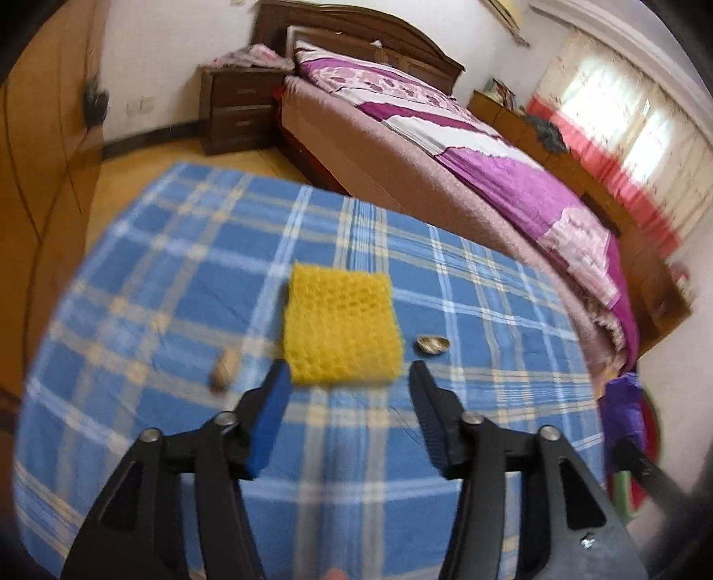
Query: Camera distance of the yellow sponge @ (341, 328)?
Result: 17.2 cm.
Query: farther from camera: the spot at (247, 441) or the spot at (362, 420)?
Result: The spot at (362, 420).
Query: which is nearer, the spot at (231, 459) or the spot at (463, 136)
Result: The spot at (231, 459).
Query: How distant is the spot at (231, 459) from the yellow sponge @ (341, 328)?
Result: 11.7 cm.
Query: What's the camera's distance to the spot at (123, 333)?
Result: 13.2 cm.
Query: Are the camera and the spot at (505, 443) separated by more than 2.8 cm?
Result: Yes.
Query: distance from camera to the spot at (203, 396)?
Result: 13.3 cm.
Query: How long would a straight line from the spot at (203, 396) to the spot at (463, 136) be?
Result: 140.8 cm.
